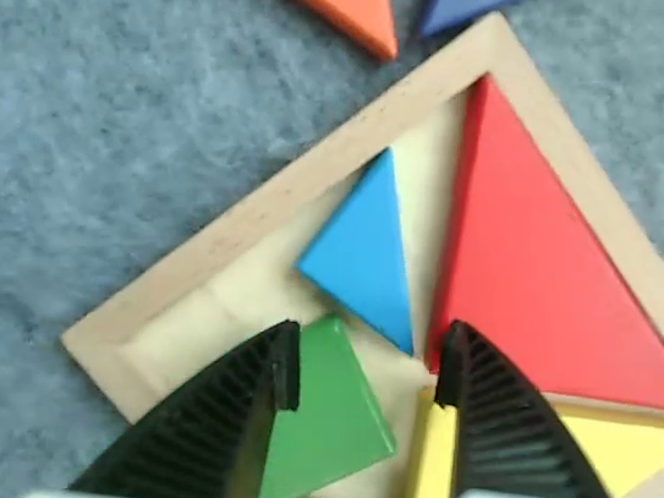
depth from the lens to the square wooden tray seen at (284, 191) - 0.12 meters
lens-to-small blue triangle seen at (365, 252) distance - 0.12 meters
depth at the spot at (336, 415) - 0.12 meters
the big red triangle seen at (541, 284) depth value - 0.12 meters
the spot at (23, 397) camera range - 0.13 meters
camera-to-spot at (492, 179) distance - 0.12 meters
